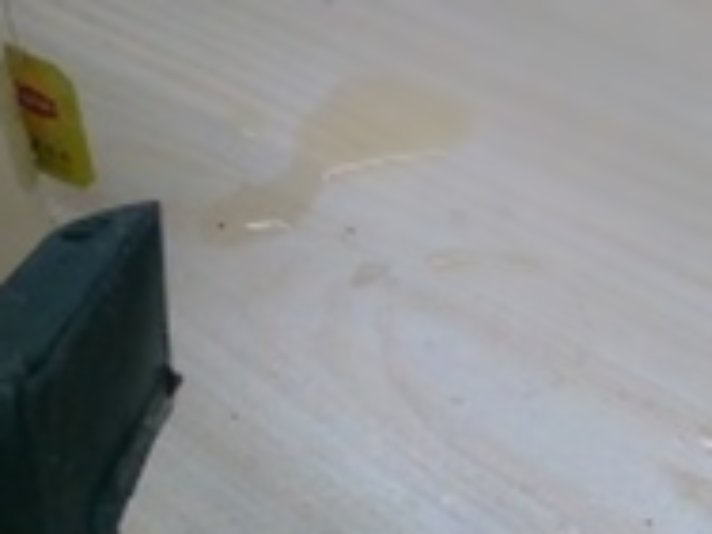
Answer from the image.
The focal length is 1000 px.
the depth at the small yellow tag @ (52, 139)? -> 0.211 meters
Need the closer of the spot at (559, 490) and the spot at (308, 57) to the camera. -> the spot at (559, 490)
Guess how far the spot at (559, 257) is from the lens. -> 0.237 meters
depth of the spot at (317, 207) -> 0.246 meters
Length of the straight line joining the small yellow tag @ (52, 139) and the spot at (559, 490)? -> 0.127 meters
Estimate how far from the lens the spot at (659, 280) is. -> 0.232 meters
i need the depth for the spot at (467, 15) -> 0.298 meters
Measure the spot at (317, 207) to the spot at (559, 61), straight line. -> 0.091 meters
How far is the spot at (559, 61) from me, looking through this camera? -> 0.285 meters
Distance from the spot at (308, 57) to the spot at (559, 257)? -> 0.098 meters
